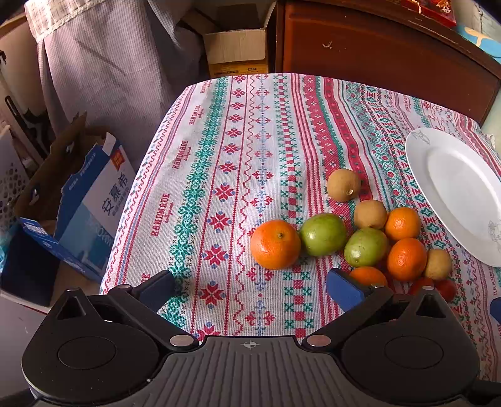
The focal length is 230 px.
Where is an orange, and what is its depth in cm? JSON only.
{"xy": [275, 242], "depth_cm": 14.4}
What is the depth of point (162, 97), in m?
0.397
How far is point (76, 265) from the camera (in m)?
0.355
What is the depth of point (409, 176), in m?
0.208
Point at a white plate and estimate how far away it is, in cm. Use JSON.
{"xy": [449, 185], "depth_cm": 19.6}
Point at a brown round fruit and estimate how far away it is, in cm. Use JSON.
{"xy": [343, 182], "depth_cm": 17.7}
